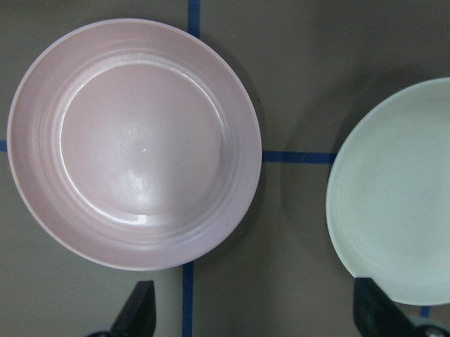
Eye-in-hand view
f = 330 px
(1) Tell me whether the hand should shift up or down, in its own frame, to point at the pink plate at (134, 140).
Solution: up
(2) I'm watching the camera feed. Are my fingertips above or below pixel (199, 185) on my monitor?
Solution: below
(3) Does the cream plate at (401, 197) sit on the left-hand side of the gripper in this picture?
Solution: nope
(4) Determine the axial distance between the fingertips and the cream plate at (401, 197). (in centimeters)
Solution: around 13.8 cm
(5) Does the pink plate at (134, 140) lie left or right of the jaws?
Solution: left
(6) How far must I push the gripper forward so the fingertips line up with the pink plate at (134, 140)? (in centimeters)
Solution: around 12.7 cm
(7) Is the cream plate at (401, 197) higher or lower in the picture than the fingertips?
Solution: higher
